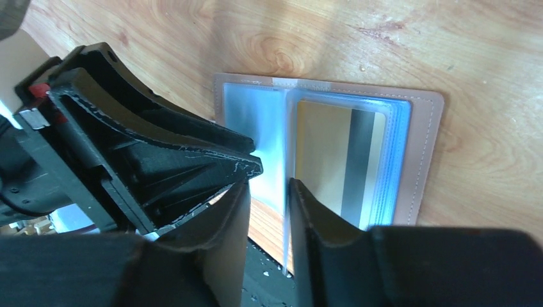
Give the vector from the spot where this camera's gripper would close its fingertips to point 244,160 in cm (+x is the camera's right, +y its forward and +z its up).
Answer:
(-1.0, 3.3, 1.3)

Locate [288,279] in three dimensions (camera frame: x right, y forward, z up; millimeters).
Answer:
(18, 247, -115)

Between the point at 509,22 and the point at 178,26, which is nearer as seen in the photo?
the point at 509,22

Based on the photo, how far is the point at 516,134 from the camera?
121 mm

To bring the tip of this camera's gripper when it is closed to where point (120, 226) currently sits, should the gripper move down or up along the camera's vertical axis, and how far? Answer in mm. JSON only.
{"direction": "down", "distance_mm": 25}

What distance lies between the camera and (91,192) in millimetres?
141

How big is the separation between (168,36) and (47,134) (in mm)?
153

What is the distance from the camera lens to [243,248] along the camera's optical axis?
116 mm

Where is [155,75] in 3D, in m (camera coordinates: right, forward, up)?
(-0.112, 0.271, 0.076)

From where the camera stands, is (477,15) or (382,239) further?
(477,15)

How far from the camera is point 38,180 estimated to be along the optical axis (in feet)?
0.460

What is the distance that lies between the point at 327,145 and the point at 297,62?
56 millimetres

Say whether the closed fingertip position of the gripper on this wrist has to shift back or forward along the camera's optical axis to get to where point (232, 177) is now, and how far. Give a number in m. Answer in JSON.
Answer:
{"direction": "forward", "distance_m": 0.037}

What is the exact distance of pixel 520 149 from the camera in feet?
0.400

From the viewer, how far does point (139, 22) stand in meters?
0.261

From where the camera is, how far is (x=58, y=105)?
0.374ft

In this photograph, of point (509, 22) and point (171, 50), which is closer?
point (509, 22)

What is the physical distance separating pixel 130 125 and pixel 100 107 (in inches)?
0.63

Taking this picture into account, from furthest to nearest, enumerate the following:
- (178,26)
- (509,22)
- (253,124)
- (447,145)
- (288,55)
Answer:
(178,26) → (253,124) → (288,55) → (447,145) → (509,22)

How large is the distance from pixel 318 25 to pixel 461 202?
0.408ft

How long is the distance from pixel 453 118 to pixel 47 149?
190 millimetres

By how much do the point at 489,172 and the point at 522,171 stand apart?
12mm

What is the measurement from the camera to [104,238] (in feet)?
0.111

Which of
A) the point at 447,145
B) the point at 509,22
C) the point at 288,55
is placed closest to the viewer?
the point at 509,22

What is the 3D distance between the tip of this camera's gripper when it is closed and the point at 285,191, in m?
0.065

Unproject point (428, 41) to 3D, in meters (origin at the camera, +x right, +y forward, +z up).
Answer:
(0.076, 0.130, 0.053)

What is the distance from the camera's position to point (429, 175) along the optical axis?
148mm
